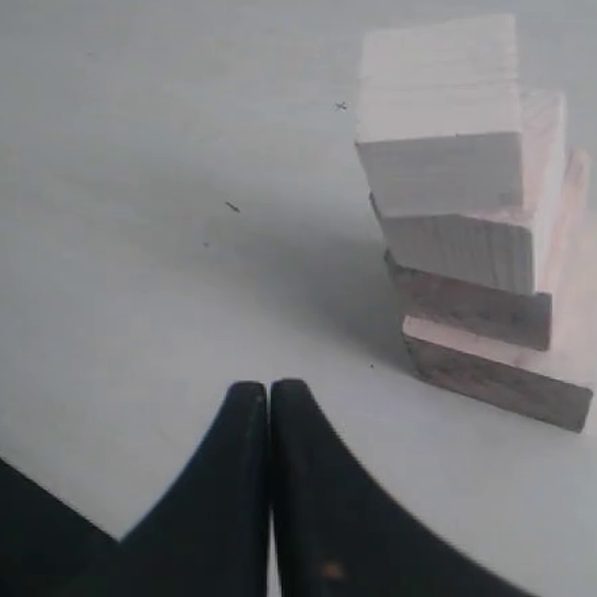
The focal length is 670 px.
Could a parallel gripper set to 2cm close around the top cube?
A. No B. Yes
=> A
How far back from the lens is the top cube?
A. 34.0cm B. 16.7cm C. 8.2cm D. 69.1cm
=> B
